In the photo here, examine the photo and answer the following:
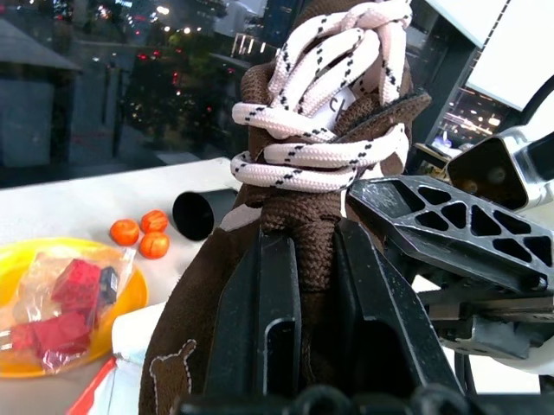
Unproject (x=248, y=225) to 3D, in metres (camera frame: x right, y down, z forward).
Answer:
(-0.008, 0.005, 0.096)

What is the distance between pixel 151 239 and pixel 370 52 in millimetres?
450

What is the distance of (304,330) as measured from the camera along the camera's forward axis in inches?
2.93

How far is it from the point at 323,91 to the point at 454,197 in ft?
0.175

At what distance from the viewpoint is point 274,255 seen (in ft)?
0.249

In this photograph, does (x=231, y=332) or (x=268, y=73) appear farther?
(x=268, y=73)

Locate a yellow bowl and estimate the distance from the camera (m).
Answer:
(12,262), 0.381 m

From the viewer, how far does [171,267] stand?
48.3 cm

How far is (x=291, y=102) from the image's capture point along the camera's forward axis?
0.301 ft

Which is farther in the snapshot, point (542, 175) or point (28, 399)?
point (28, 399)

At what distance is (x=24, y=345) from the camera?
307mm

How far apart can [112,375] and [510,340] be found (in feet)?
0.879

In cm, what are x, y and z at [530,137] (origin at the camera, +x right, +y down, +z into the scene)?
(11.6, -3.2, 15.4)

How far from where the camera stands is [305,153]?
0.286 feet

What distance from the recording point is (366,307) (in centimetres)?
6.3

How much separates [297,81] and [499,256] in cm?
7.6

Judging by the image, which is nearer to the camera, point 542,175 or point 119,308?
point 542,175

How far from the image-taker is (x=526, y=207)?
0.490 feet
